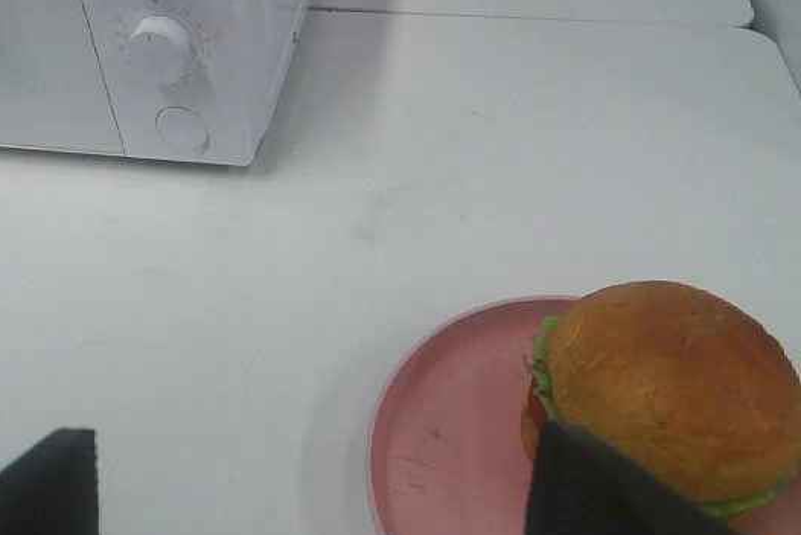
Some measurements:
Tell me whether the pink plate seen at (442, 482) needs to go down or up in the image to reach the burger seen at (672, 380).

up

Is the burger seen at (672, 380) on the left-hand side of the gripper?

no

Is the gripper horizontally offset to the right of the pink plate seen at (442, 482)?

no

